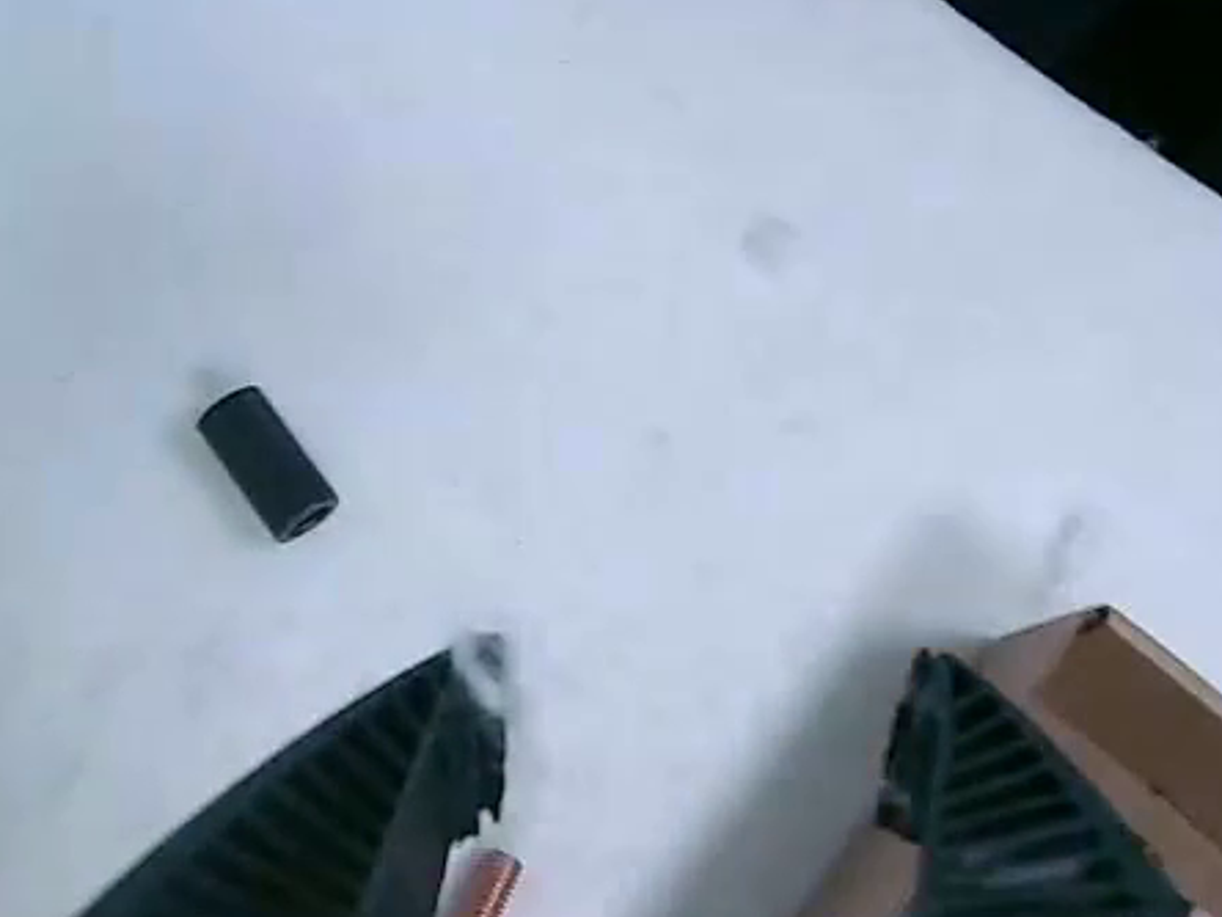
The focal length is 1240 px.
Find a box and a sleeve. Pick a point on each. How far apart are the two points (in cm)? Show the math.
Box: pixel (1176, 816), depth ≈ 28.1 cm
Sleeve: pixel (262, 464), depth ≈ 27.1 cm
Difference across the image ≈ 21.8 cm
Depth difference = 28.1 − 27.1 = 1.0 cm
Distance = √(difference across the image² + depth difference²) = √(21.8² + 1.0²) = 21.8 cm
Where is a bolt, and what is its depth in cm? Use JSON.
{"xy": [472, 915], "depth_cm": 26.0}
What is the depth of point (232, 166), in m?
0.300
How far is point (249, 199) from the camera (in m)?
0.298
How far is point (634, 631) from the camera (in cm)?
28.2
